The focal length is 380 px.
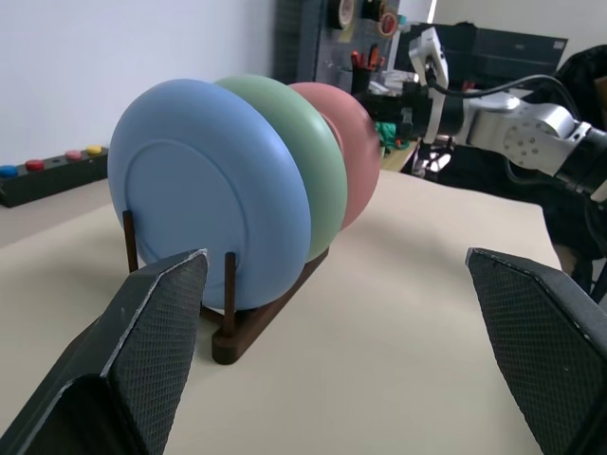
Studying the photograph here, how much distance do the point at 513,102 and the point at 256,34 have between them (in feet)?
2.28

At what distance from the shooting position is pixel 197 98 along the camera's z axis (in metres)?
0.23

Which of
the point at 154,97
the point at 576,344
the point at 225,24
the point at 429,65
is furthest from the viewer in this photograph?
the point at 225,24

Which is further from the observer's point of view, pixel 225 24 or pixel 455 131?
pixel 225 24

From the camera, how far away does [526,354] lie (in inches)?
2.94

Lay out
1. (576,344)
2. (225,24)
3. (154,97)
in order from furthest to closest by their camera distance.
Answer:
(225,24) → (154,97) → (576,344)

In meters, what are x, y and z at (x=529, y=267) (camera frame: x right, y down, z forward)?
(0.049, 0.008, 0.080)

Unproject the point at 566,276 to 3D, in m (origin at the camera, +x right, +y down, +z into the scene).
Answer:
(0.054, 0.009, 0.076)

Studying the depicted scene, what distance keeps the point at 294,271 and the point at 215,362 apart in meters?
0.09

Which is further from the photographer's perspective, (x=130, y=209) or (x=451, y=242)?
(x=451, y=242)

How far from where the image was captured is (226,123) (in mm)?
219

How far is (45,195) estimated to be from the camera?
489 mm

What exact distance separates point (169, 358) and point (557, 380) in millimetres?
73

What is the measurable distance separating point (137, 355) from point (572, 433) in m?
0.08

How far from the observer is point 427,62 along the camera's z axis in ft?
1.21

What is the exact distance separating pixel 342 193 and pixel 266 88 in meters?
0.09

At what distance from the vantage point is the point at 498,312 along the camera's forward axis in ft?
0.28

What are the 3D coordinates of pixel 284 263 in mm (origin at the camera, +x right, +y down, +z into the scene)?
(-12, 20, 243)

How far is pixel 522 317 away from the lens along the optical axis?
7.7cm

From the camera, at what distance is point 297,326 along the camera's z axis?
312 millimetres

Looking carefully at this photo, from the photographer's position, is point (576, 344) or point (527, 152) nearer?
point (576, 344)

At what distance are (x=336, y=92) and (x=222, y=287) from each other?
0.21 meters

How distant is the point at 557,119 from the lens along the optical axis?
0.36 m
